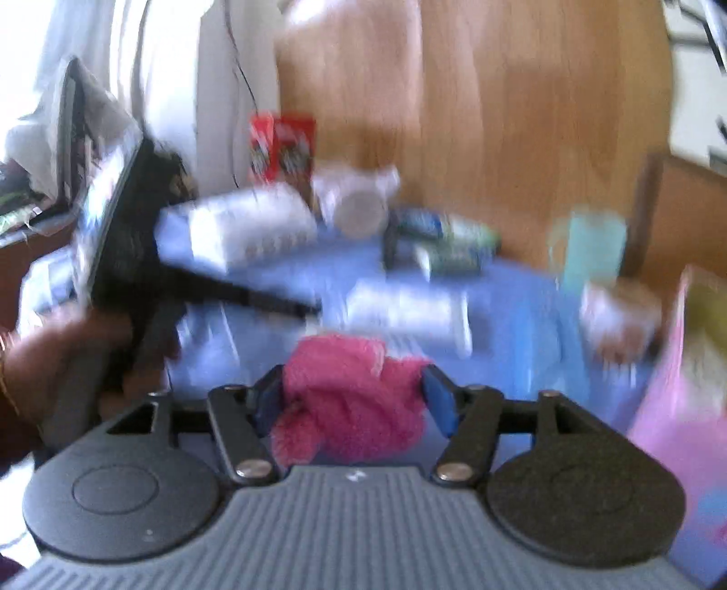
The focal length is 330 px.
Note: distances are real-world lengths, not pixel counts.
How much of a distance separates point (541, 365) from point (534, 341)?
0.097 ft

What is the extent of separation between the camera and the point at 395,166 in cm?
59.0

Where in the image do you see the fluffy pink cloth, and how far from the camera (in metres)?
(350, 400), 0.115 metres

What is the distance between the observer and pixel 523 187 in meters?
0.462

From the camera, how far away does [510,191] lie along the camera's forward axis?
1.566 feet

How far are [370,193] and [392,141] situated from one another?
0.160 m

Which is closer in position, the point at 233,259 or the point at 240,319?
the point at 240,319

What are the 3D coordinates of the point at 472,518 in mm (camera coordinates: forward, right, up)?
(43, 19, -37)

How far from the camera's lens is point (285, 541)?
0.128 ft

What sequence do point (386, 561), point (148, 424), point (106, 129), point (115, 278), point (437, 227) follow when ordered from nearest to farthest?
point (386, 561), point (148, 424), point (115, 278), point (437, 227), point (106, 129)

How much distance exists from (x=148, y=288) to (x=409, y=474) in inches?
6.86

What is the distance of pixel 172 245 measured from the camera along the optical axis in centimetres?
45.8

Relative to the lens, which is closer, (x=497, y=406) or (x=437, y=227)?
(x=497, y=406)

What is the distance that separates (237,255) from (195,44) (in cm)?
65.9

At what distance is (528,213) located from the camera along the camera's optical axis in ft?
1.544

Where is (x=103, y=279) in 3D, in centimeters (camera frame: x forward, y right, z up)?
(14.9, -13.8, 0.7)

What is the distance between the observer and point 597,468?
4.7 cm

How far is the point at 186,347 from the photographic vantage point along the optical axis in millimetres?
254
